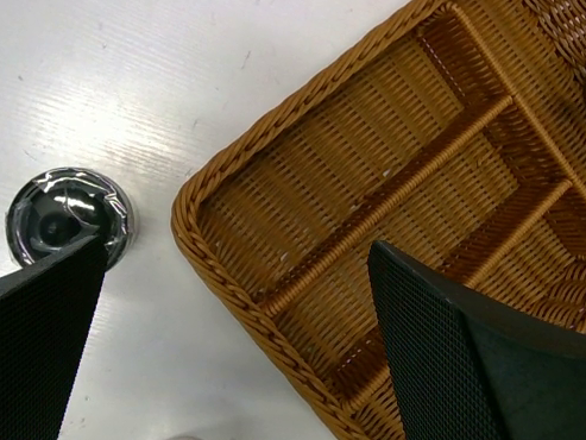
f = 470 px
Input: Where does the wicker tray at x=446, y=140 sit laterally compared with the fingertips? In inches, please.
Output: right: 6.0 inches
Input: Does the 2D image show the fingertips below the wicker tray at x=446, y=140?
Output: yes
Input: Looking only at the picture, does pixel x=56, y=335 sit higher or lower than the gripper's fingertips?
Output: lower
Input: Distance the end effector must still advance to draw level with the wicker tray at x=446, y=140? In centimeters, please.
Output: 17.5 centimeters
